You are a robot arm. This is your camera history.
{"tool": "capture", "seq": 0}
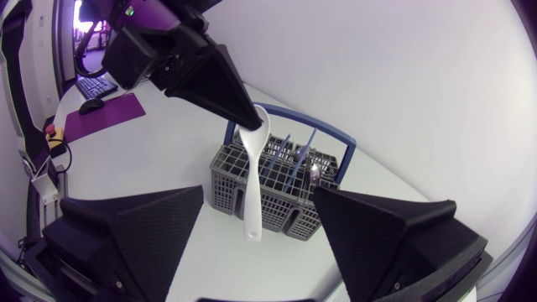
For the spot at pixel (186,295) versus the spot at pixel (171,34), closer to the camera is the spot at pixel (171,34).
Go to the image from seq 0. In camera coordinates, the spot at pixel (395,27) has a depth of 42 cm.
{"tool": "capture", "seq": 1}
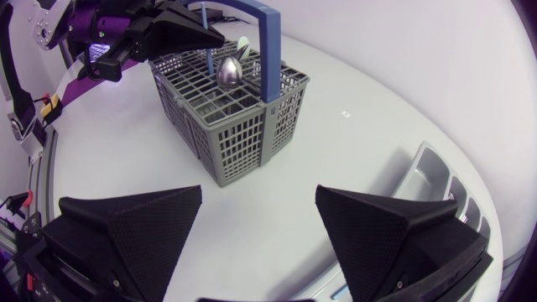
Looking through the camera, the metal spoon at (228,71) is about 19 cm away.
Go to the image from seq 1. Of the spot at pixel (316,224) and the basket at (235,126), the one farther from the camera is the spot at pixel (316,224).
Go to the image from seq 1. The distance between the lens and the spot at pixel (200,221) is 22 cm.
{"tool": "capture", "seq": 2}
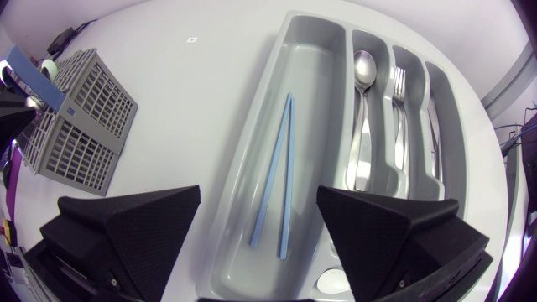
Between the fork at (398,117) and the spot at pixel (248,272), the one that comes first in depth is the spot at pixel (248,272).
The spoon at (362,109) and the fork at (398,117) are 6 cm apart.
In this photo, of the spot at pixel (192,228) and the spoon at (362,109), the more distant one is the spoon at (362,109).
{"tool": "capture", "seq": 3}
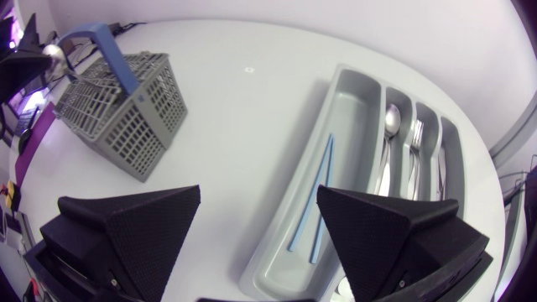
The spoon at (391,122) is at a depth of 26 cm.
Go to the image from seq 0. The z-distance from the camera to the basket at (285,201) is 29 cm.
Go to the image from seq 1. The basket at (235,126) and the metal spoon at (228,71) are 6 cm apart.
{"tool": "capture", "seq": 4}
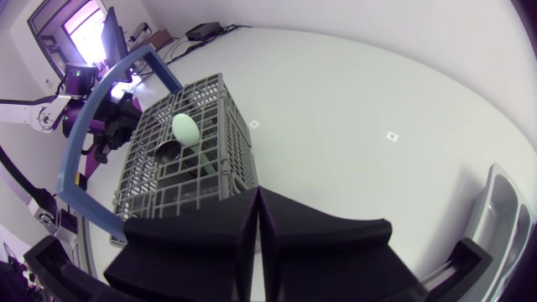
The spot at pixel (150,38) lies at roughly 163 cm from the camera.
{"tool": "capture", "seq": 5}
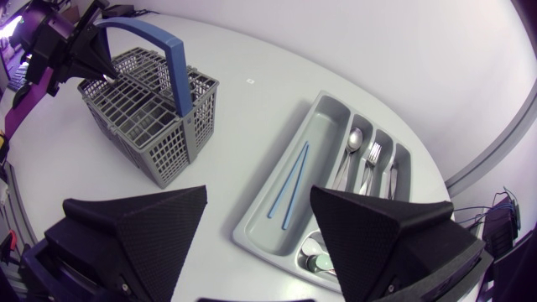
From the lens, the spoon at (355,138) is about 39 cm away.
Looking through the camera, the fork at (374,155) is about 39 cm away.
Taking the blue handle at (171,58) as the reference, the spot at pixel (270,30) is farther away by 46 cm.
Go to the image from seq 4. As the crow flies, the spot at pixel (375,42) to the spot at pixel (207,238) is 55 cm.
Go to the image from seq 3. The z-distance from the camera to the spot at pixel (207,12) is 56 cm.
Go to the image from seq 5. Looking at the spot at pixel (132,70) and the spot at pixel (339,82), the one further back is the spot at pixel (339,82).
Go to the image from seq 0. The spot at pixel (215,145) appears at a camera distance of 53 cm.
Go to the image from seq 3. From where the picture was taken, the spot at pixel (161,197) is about 6 cm away.
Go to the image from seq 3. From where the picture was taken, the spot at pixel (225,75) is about 37 cm away.
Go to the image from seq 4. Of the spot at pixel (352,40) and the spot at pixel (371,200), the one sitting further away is the spot at pixel (352,40).
